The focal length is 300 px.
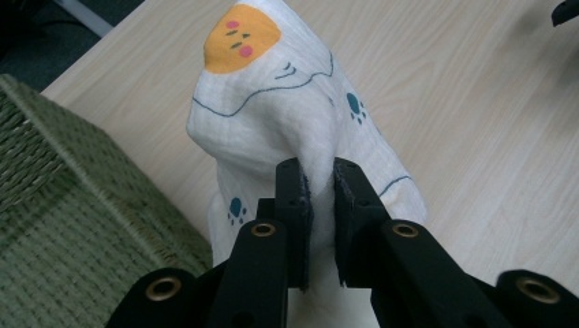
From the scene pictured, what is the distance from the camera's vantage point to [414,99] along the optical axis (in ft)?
1.058

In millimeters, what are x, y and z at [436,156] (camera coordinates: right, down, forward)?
(149, -8, 300)

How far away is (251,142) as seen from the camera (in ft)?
0.401

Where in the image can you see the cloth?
(294,116)

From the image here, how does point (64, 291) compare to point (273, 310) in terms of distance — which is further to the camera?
point (64, 291)

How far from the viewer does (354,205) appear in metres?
0.078

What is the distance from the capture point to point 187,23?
38.3 centimetres

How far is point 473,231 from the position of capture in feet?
0.897

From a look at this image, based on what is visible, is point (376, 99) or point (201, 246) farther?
point (376, 99)

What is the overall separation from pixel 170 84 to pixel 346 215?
1.097 ft

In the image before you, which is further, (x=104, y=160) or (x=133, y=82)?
(x=133, y=82)

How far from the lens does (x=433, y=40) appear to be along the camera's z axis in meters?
0.346

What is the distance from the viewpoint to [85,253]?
0.966 feet

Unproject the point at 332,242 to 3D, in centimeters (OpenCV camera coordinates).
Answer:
(1.4, 2.5, 9.6)

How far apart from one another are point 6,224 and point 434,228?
43.7 cm

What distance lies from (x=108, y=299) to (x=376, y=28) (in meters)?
0.411

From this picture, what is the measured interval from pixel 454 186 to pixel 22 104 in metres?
0.373

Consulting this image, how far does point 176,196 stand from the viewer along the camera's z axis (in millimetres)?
309
